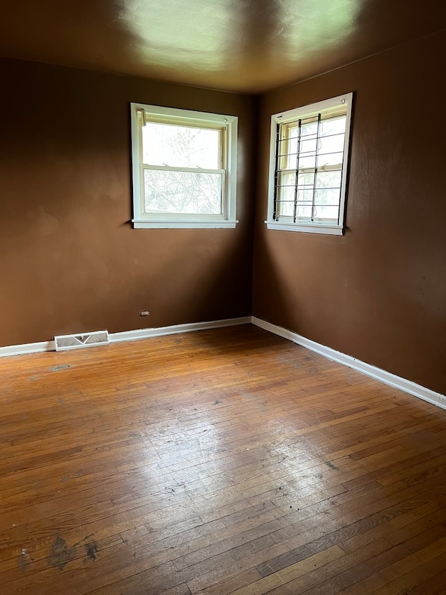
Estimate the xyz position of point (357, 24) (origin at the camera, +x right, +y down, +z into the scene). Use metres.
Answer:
(0.86, -1.74, 2.69)

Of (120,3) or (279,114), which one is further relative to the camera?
(279,114)

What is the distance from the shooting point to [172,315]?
4609 mm

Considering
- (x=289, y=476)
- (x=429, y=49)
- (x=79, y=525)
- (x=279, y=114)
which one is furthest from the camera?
(x=279, y=114)

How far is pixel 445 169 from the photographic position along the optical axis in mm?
2820

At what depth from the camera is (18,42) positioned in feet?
10.3

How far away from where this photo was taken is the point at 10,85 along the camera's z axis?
352 centimetres

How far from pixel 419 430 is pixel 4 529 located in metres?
2.34

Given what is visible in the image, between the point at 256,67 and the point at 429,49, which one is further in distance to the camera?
the point at 256,67

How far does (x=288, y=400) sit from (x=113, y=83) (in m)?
3.20

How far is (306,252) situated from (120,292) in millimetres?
1900

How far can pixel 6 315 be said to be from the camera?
12.5 ft

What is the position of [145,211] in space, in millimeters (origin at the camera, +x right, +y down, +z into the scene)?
(-783, -871, 4297)

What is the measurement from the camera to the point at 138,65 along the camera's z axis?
11.9ft

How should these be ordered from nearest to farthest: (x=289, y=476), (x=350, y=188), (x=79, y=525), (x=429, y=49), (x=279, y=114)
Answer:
(x=79, y=525), (x=289, y=476), (x=429, y=49), (x=350, y=188), (x=279, y=114)

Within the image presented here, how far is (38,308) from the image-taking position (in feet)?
12.9

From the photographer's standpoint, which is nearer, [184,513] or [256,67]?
[184,513]

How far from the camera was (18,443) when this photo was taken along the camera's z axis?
2459 millimetres

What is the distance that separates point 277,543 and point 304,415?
116cm

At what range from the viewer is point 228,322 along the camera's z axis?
4980 millimetres

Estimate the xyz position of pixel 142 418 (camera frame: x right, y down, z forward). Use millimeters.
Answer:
(-528, 791, 2771)

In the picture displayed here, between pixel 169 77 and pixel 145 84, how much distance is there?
26cm

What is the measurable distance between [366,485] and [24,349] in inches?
125
